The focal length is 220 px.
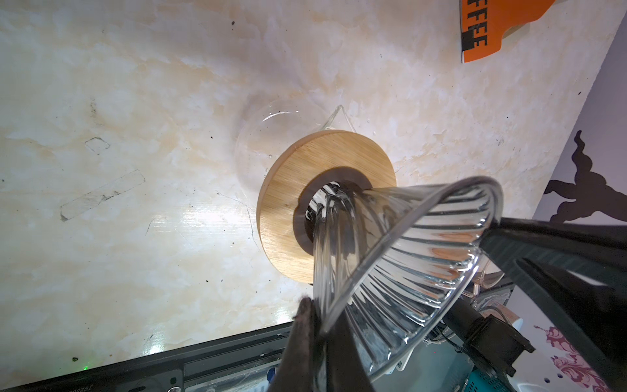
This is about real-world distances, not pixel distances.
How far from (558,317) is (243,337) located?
0.32 m

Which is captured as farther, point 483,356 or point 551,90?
point 551,90

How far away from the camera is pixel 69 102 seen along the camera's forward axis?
0.541 feet

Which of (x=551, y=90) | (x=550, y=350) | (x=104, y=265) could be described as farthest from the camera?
(x=550, y=350)

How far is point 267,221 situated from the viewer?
126 mm

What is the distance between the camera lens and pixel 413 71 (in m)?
0.28

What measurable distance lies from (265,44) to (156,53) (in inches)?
3.51

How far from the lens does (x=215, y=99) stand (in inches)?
7.94

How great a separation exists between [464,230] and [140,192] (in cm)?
25.6

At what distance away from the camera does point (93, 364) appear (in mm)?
231

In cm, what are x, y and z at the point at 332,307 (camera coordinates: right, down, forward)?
(0.5, 3.6, 6.9)

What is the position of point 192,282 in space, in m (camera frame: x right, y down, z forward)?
(-0.141, 0.102, 0.247)

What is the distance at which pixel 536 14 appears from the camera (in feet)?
0.73

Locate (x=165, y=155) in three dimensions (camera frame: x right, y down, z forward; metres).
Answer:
(-0.139, -0.026, 0.200)

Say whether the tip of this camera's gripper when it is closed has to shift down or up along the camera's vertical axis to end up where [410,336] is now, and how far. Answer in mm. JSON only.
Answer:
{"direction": "down", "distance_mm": 33}

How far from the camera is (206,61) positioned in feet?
0.62

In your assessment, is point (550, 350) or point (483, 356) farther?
point (550, 350)

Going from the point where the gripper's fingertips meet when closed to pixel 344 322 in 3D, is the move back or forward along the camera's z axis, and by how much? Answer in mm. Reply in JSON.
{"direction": "back", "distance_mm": 18}

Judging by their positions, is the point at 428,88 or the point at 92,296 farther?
the point at 428,88

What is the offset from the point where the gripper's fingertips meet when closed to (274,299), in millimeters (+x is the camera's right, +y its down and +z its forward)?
(-57, 94, 208)

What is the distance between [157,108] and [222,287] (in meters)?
0.19

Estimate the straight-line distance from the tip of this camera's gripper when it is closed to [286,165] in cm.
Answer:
6.9

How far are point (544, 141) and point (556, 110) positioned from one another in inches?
2.31

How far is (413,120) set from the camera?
301 mm

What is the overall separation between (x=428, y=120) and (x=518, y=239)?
0.25m

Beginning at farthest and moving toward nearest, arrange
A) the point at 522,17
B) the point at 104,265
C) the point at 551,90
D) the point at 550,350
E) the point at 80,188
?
the point at 550,350 > the point at 551,90 > the point at 522,17 > the point at 104,265 > the point at 80,188

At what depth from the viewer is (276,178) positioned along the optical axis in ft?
0.39
